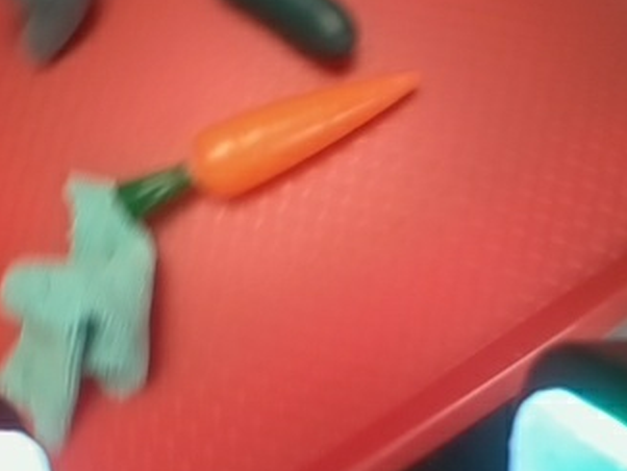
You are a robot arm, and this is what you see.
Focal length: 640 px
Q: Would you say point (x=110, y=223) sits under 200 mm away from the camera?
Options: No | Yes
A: No
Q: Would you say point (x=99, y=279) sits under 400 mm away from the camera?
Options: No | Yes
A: Yes
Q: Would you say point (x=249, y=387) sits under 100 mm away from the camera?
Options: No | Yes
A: No
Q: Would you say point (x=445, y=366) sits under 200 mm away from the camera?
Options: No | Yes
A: No
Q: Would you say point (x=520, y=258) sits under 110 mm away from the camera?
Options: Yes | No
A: No
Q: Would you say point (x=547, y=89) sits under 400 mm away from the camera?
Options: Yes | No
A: Yes
